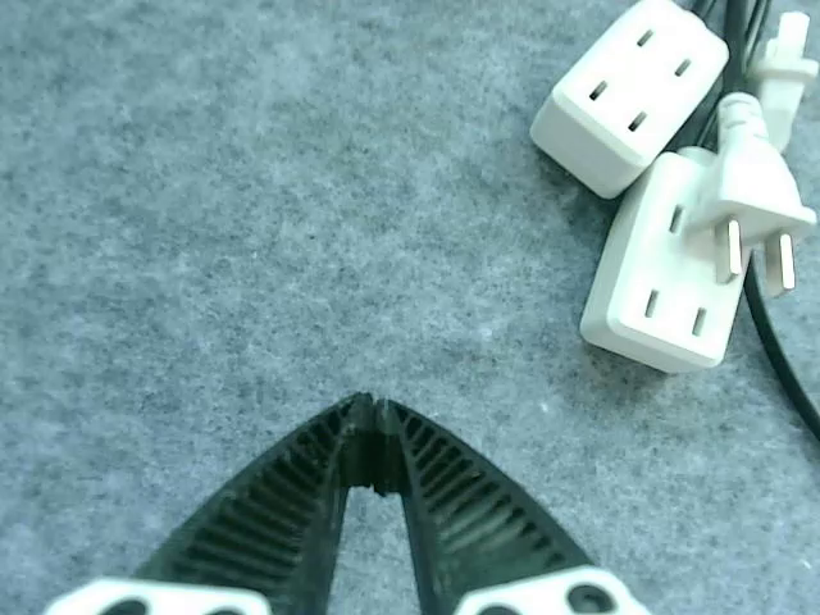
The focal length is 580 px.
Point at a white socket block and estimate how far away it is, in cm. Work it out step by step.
Pixel: (659, 308)
Edges: (644, 363), (712, 153)
Size in pixels = √((712 - 644)² + (363 - 153)²) = 221 px
True size ≈ 5.4 cm
Distance = focal length · true size / size in pixels = 580 · 5.4 / 221 = 14.2 cm
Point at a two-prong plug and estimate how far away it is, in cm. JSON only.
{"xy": [750, 204], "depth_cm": 12.1}
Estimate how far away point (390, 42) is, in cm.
15.6
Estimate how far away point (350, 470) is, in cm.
11.0
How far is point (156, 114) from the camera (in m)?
0.148
